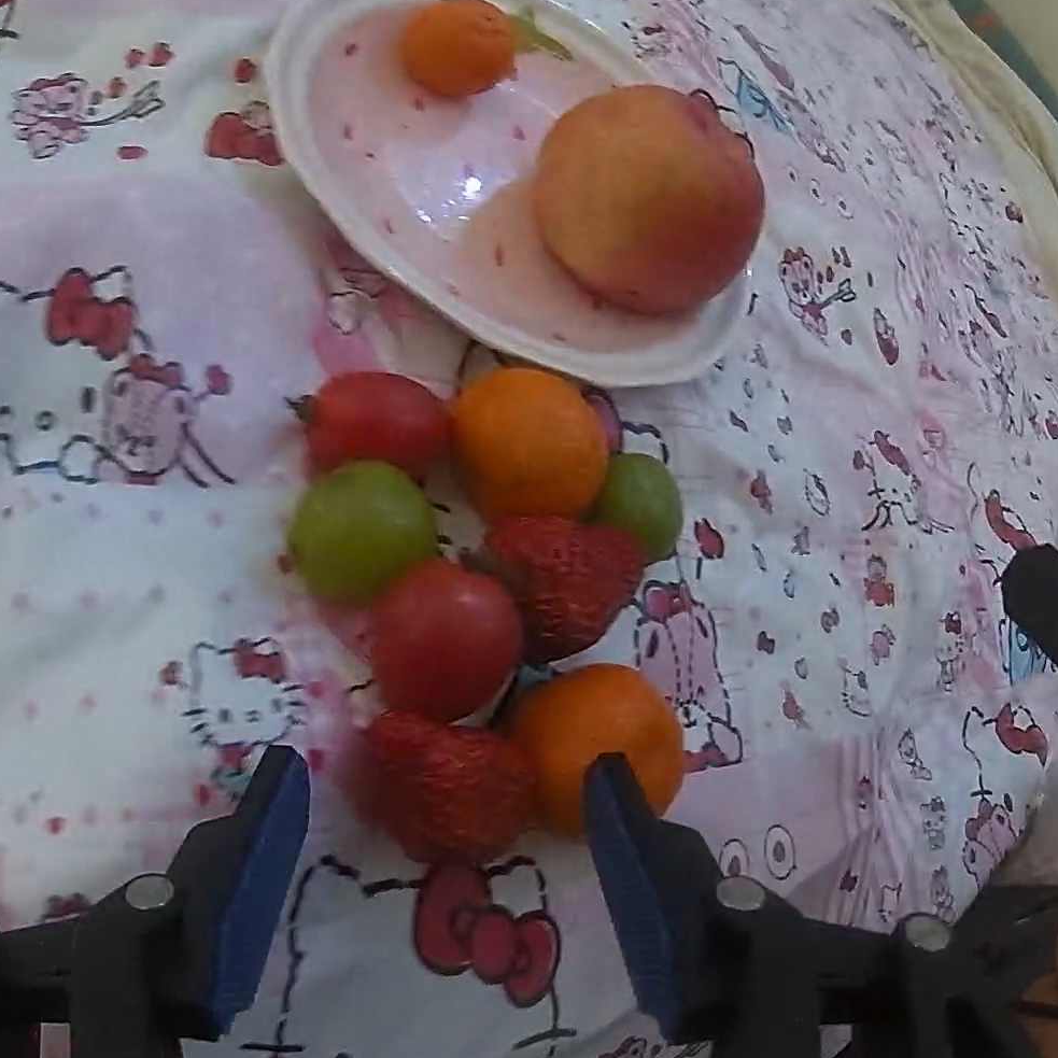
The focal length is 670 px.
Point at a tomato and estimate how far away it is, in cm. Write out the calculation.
Position in the image: (447, 639)
Endpoints: (369, 621), (521, 661)
Span in pixels = √((521 - 369)² + (661 - 621)²) = 157 px
Actual span ≈ 3.3 cm
Depth = focal length × actual span / span in pixels = 670 × 3.3 / 157 = 14.1 cm
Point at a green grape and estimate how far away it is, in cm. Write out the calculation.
Position in the image: (360, 531)
Endpoints: (298, 574), (417, 486)
Span in pixels = √((417 - 298)² + (574 - 486)²) = 148 px
Actual span ≈ 3.3 cm
Depth = focal length × actual span / span in pixels = 670 × 3.3 / 148 = 14.9 cm
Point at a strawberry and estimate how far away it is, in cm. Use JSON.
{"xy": [447, 785], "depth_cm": 12.5}
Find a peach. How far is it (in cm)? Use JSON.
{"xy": [645, 196], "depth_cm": 16.6}
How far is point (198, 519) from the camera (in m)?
0.15
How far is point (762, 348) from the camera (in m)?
0.25
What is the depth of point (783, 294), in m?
0.26
